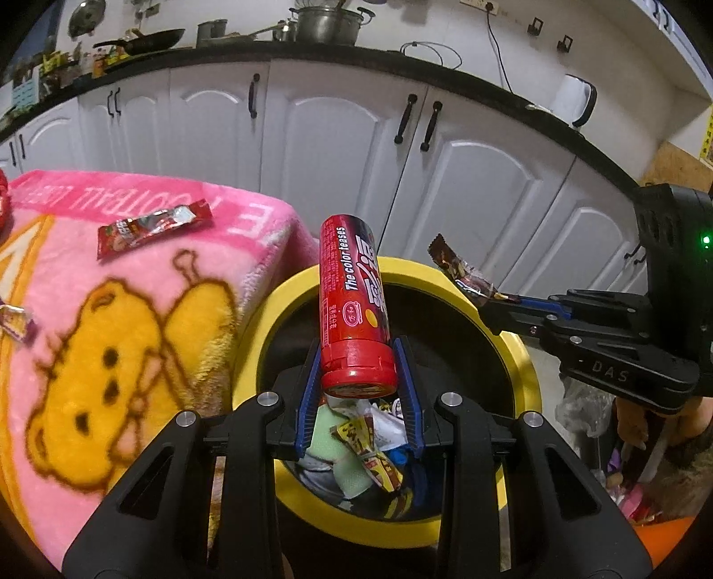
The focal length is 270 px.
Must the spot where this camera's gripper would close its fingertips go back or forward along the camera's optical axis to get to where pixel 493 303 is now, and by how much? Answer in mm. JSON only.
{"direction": "forward", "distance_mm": 27}

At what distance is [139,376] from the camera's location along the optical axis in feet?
0.360

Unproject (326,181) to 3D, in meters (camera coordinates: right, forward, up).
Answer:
(-0.079, 0.692, 0.272)

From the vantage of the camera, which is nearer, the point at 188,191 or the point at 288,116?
the point at 188,191

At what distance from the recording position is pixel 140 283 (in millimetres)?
151

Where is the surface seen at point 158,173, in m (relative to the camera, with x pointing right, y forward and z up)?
(-0.765, 0.795, 0.427)

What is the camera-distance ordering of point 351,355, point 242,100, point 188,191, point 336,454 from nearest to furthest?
1. point 351,355
2. point 188,191
3. point 336,454
4. point 242,100

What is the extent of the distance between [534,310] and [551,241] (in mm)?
655

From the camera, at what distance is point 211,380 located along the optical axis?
0.136 m

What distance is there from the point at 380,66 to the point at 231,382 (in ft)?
2.045

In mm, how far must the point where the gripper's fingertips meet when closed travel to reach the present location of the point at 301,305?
132

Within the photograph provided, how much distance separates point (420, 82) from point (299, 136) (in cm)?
32.8

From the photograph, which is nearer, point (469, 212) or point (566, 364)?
point (566, 364)

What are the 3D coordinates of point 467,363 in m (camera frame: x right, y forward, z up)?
(0.130, 0.295, -0.094)

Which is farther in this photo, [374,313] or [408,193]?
[408,193]

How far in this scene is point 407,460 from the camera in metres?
0.362

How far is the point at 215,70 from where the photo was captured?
50.9cm

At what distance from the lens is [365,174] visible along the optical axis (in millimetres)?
654

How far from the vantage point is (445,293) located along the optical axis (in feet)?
0.950

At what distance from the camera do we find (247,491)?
44 millimetres

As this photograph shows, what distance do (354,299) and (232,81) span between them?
767 mm

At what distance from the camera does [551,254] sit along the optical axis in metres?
0.638

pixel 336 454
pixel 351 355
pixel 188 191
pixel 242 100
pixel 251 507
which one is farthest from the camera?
pixel 242 100

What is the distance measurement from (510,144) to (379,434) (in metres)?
0.633

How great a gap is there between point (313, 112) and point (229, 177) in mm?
356

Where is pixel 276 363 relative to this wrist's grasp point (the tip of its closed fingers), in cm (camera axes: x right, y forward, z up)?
(-7.0, 9.9, -3.6)

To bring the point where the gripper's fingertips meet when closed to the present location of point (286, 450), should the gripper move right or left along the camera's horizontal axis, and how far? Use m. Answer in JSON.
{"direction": "left", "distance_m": 0.019}
